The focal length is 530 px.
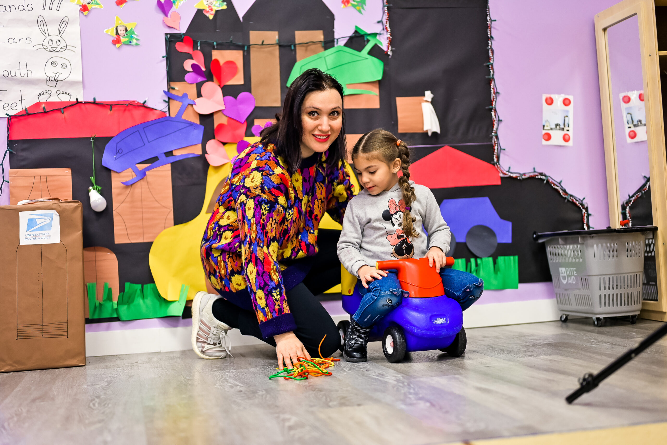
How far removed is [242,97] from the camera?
7.66 ft

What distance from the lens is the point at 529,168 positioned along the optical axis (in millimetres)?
2590

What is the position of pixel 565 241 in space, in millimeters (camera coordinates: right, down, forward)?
(1052, 88, 2408)

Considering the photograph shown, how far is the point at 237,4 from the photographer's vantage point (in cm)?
236

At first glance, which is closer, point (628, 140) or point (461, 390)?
point (461, 390)

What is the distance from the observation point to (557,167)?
8.57 ft

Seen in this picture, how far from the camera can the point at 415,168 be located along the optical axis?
2.47m

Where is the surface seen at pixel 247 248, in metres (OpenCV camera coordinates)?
(-0.27, 0.08, 1.68)

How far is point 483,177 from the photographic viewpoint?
8.31 ft

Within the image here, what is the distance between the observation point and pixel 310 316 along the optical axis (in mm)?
1821

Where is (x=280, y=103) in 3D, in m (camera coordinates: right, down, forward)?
(-0.24, -0.53, 2.38)

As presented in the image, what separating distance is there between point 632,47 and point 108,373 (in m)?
2.60

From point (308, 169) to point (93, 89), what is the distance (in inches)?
42.4

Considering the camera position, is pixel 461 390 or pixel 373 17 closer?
pixel 461 390

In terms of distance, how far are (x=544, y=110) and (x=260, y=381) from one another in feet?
6.36

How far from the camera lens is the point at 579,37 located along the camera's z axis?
266 cm

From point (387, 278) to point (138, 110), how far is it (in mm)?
1343

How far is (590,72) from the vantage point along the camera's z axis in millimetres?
2656

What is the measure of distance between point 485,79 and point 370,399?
73.0 inches

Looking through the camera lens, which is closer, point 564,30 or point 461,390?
point 461,390

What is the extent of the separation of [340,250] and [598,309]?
1.19 m
